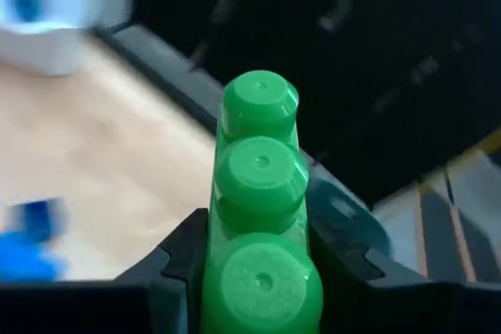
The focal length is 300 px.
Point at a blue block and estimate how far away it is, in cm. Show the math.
Position in the image: (37, 213)
Opposite edges: (37, 202), (43, 240)
Size in the image = sqrt((43 - 37)^2 + (240 - 202)^2) = 38 px
Real size ≈ 3.7 cm
Distance from the camera = focal length * real size / size in the image = 300 * 3.7 / 38 = 29.2 cm
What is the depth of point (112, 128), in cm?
40.6
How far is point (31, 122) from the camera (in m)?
0.353
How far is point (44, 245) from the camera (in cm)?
28.1
